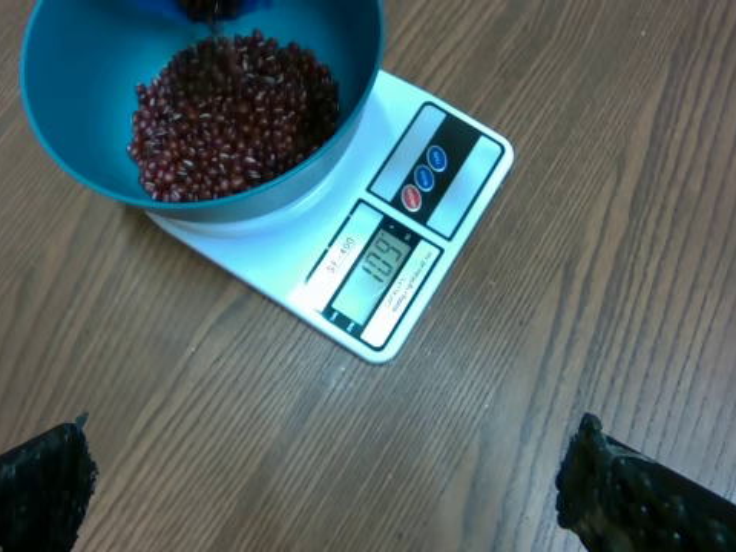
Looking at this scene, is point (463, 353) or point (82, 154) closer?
point (82, 154)

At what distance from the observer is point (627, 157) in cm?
31.0

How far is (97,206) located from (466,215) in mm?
232

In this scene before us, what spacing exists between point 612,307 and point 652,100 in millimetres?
137

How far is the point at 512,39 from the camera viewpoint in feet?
1.092

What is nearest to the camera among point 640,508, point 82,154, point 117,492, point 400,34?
point 640,508

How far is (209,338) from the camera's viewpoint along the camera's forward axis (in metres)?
0.285

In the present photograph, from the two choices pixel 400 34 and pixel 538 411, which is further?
pixel 400 34

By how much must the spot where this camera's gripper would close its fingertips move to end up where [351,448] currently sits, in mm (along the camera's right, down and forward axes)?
(-2, 59, 174)

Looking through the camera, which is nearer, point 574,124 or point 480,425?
point 480,425

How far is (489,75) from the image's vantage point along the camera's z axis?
1.070 ft

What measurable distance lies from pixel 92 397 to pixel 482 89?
30.4cm

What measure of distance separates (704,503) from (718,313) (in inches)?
10.28

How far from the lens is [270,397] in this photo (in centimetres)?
27.6

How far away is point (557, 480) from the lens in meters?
0.263

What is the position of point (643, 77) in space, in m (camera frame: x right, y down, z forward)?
(0.173, -0.125, 0.323)

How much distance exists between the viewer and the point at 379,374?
10.97 inches

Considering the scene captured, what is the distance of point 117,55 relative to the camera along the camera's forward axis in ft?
0.874

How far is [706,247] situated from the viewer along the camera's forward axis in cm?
29.4

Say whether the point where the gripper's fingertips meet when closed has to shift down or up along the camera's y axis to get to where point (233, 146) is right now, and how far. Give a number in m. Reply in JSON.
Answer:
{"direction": "up", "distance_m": 0.101}

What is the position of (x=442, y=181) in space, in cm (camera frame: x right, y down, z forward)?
(4.2, -5.4, 28.8)

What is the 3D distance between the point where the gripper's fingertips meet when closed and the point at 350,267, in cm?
18.4

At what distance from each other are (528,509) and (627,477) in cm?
20.3

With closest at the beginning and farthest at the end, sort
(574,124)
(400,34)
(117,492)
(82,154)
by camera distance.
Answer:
(82,154)
(117,492)
(574,124)
(400,34)

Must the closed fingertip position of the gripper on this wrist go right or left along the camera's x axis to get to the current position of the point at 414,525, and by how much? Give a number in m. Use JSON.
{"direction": "right", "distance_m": 0.031}

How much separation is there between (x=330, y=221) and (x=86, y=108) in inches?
5.55

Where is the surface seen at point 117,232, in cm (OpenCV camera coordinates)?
(-15.9, -2.8, 30.5)
